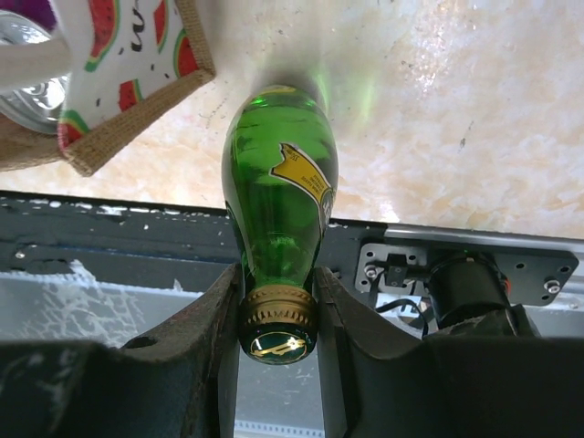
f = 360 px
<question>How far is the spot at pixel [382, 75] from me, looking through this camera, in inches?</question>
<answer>9.9</answer>
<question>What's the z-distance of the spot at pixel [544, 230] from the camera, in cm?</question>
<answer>31.7</answer>
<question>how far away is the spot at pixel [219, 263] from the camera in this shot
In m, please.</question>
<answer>0.387</answer>
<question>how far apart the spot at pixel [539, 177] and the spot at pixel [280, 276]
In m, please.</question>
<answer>0.262</answer>
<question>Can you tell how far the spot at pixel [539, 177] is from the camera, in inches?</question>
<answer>11.2</answer>
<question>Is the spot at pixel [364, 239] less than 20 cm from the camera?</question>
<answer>no</answer>
